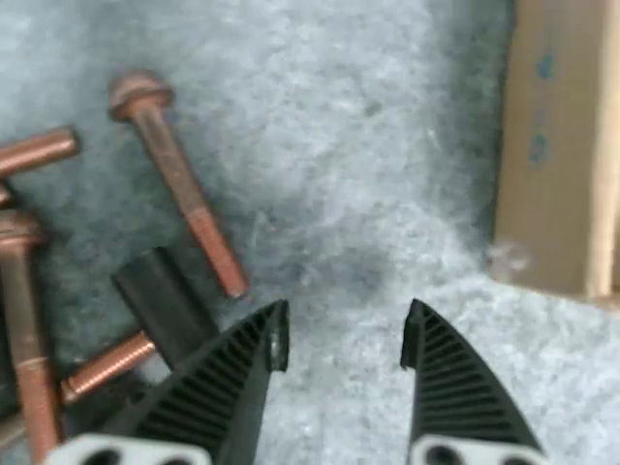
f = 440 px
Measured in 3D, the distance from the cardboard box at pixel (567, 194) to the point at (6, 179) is 16.3 centimetres.
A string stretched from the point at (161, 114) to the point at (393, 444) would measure 12.6 centimetres.
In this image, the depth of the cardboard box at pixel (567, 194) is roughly 10.0 centimetres.
